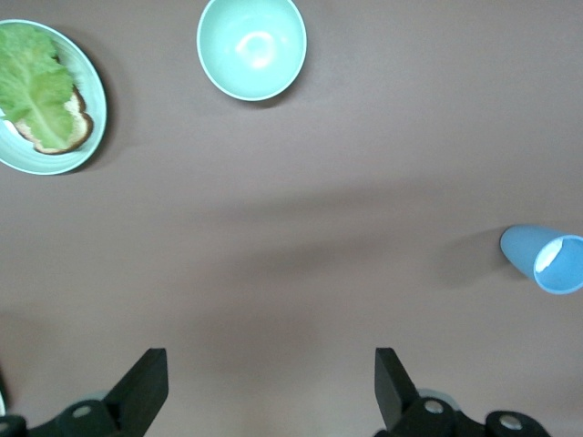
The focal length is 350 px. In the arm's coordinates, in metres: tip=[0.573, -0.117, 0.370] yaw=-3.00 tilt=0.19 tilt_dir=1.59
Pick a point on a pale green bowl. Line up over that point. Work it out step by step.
Pale green bowl: at (251, 41)
Going straight down, the gripper lands at: (293, 194)
Gap right in the picture ≈ -0.052 m
Gap up in the picture ≈ 0.209 m
Picture right, in the arm's axes = (cos(yaw), sin(yaw)) = (cos(-3.00), sin(-3.00)) = (-0.990, -0.141)
Picture up, in the arm's axes = (-sin(yaw), cos(yaw)) = (0.141, -0.990)
Move = gap right * picture right + gap up * picture up = -0.052 * (-0.990, -0.141) + 0.209 * (0.141, -0.990) = (0.081, -0.200) m
New position = tip + move = (0.573, -0.117) + (0.081, -0.200) = (0.654, -0.317) m
Distance to move = sqrt(0.081^2 + (-0.200)^2) = 0.216 m
Lined up before moving (within 0.02 m)? 0.216 >= 0.02, so no
